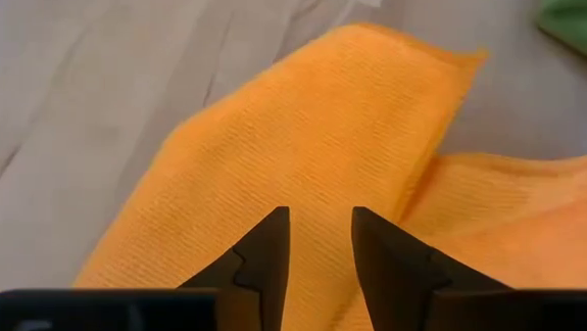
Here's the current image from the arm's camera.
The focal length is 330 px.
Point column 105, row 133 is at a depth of 15.1 cm.
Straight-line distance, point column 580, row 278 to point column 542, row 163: 5.2 cm.
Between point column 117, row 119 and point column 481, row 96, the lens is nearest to point column 117, row 119.
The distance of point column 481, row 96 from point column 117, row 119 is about 18.6 cm.
